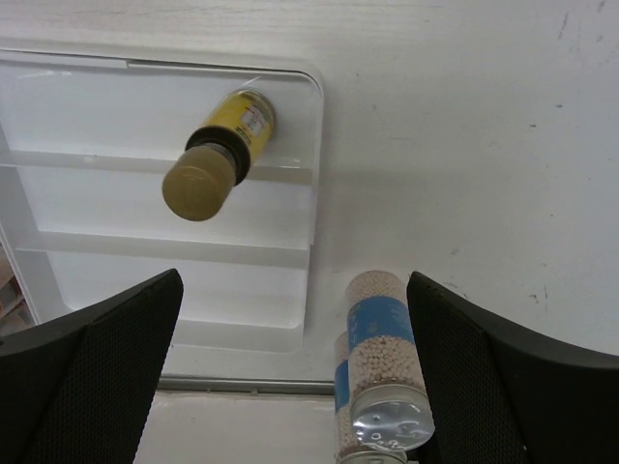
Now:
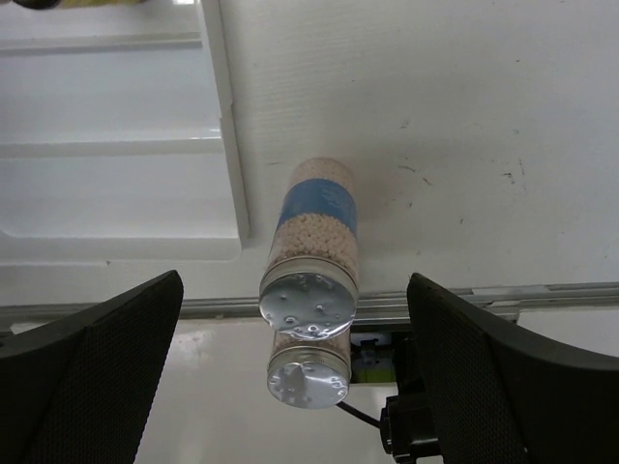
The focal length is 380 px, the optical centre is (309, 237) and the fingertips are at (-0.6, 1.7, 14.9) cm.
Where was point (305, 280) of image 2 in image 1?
[399, 406]
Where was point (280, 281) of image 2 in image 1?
[378, 406]
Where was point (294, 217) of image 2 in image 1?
[373, 338]
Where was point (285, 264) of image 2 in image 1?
[381, 390]
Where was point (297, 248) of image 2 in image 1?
[386, 374]
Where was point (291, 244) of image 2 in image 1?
[379, 368]
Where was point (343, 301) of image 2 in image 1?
[425, 424]
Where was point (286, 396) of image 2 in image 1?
out of view
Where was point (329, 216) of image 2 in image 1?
[403, 339]
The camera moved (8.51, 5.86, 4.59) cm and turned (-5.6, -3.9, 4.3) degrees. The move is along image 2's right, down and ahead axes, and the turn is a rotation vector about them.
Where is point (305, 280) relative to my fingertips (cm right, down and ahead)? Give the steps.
In image 1: (399, 406)
Lens distortion: small
With the camera's turn undone = (399, 406) rotated by (5.6, 3.9, -4.3) degrees = (434, 358)
Shift in x = 434 - 305 = 129 px
Pixels from centre = 434 - 309 = 125 px
Depth = (focal length * move right - pixels from centre * move ahead) / shift = (380 * 8.51 - 125 * 4.59) / 129 = (3233.8 - 573.75) / 129 = 2660.05 / 129 = 20.6 cm
Right of the camera = (x - centre x) * depth / focal length = (305 - 309) * 20.6 / 380 = -0.2 cm
Down from the camera = (y - centre y) * depth / focal length = (280 - 237) * 20.6 / 380 = 2.3 cm
From the fingertips = (right, down, depth) - fingertips = (-0.2, 2.3, 20.6) - (-0.6, 1.7, 14.9) = (0.4, 0.6, 5.7) cm
If I closed now, would that point be between the fingertips? no
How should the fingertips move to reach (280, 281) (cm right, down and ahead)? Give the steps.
In image 1: (378, 406)
Lens distortion: small
With the camera's turn undone = (378, 406) rotated by (5.6, 3.9, -4.3) degrees = (413, 359)
Shift in x = 413 - 280 = 133 px
Pixels from centre = 413 - 309 = 104 px
Depth = (focal length * move right - pixels from centre * move ahead) / shift = (380 * 8.51 - 104 * 4.59) / 133 = (3233.8 - 477.36) / 133 = 2756.44 / 133 = 20.7 cm
Right of the camera = (x - centre x) * depth / focal length = (280 - 309) * 20.7 / 380 = -1.6 cm
Down from the camera = (y - centre y) * depth / focal length = (281 - 237) * 20.7 / 380 = 2.4 cm
From the fingertips = (right, down, depth) - fingertips = (-1.6, 2.4, 20.7) - (-0.6, 1.7, 14.9) = (-1.0, 0.7, 5.8) cm
If I closed now, would that point be between the fingertips? no
